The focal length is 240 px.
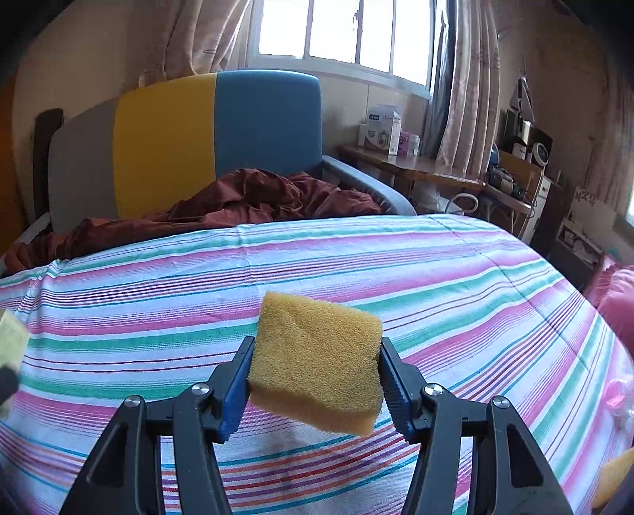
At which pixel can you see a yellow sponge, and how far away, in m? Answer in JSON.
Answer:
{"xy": [317, 357], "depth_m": 0.099}

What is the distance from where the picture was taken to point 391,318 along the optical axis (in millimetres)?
198

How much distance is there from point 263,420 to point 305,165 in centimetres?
81.1

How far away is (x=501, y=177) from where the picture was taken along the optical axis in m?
1.094

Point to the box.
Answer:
(12, 341)

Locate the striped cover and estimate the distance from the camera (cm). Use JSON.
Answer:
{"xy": [456, 277], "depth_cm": 25.4}

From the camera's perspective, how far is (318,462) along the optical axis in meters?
0.103

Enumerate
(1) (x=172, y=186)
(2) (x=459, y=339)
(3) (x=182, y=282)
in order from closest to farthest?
(2) (x=459, y=339) → (3) (x=182, y=282) → (1) (x=172, y=186)

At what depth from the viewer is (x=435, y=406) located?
0.066 metres

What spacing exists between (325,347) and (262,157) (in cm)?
77.0

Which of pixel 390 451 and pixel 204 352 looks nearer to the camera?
pixel 390 451

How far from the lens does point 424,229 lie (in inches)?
14.00

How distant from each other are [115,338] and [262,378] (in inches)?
6.02

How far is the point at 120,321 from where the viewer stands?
0.161 meters

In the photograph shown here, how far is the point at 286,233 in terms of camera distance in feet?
0.996

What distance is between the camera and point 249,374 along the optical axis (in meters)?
0.094

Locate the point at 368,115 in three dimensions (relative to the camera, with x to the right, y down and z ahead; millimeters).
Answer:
(247, -748, 933)

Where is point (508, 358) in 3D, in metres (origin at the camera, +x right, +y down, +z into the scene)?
(0.172, 0.073, 0.158)

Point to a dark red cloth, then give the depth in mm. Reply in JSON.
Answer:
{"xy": [258, 198], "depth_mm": 463}

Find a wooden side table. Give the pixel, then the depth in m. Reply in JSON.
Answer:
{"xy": [412, 166], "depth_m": 0.753}

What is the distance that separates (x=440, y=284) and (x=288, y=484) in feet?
0.775

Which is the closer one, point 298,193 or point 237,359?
point 237,359
